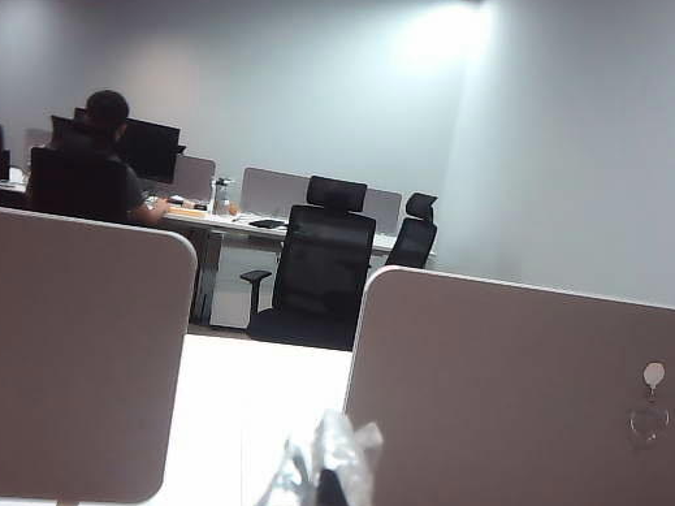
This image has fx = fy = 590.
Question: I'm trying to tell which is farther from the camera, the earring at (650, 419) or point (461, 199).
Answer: Point (461, 199).

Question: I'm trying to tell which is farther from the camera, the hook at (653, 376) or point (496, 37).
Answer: Point (496, 37).

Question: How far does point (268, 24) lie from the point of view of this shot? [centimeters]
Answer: Approximately 472.7 cm.

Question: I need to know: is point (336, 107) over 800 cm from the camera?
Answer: Nope.

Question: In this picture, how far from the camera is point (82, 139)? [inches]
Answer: Approximately 122.3 in.

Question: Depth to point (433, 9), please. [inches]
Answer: Approximately 187.3 in.

